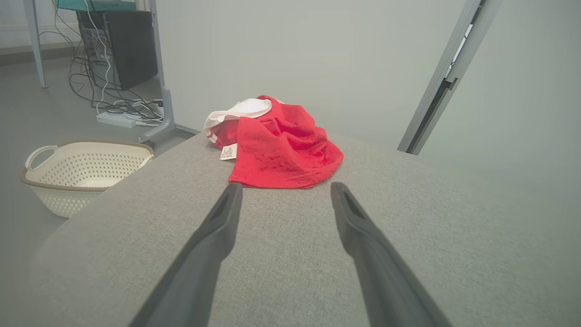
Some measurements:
Tell me the distance between the camera and the point at [363, 174]. I need it in mm. Roughly is fine. Just the number.
=> 353
Which has the larger depth value, the point at [68, 298] or the point at [98, 263]?
=> point at [98, 263]
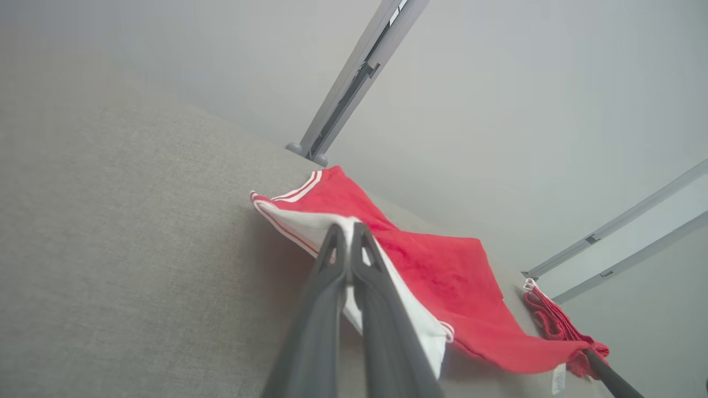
Tell me the distance between the camera and the point at [129, 107]. I need it in mm. Roughly is fine. Just the number.
=> 280
Which has the larger depth value, the point at [441, 53] or the point at [225, 244]?
=> point at [441, 53]
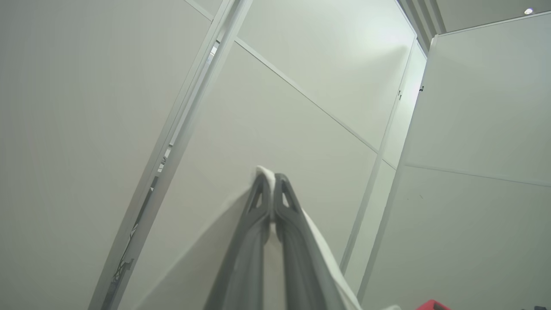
Tell me the distance between the camera and the point at [301, 65]. I need it in mm. Roughly is fine. Just the number.
=> 723
Which has the larger depth value, the point at [119, 106] or the point at [481, 274]?
=> point at [481, 274]
